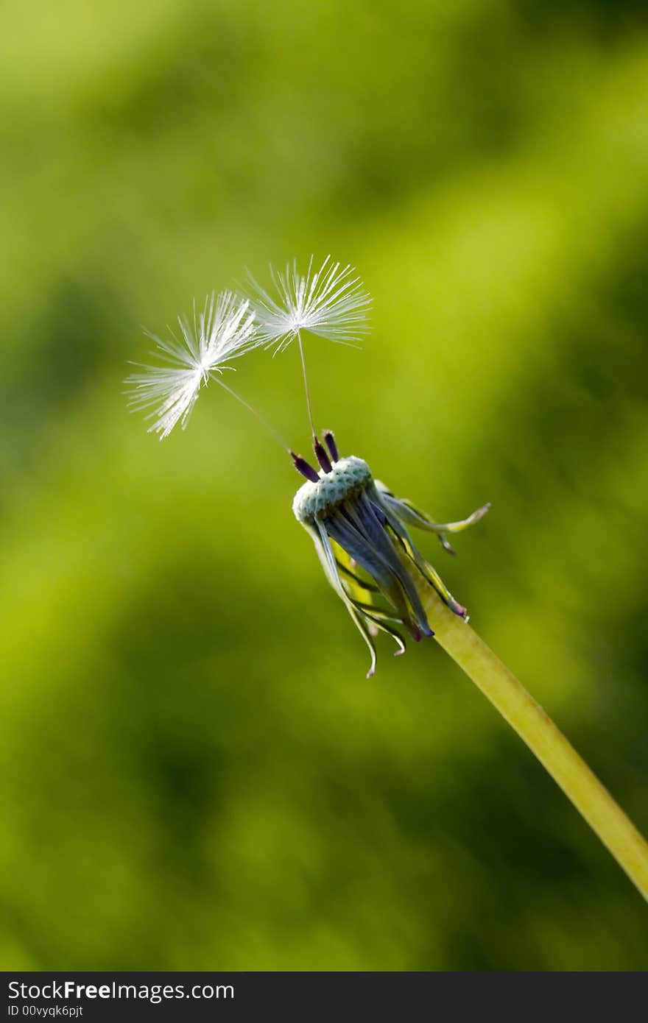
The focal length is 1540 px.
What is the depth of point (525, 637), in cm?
18.0
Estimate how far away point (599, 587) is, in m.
0.179
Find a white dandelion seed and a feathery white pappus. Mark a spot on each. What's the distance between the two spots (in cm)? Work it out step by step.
White dandelion seed: at (311, 309), depth ≈ 14.1 cm
Feathery white pappus: at (193, 359), depth ≈ 14.1 cm
Offset in the image plane ≈ 1.2 cm
Depth offset = 14.1 − 14.1 = 0.0 cm
Distance = √(offset in the image plane² + depth offset²) = √(1.2² + 0.0²) = 1.2 cm
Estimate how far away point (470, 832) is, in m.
0.177
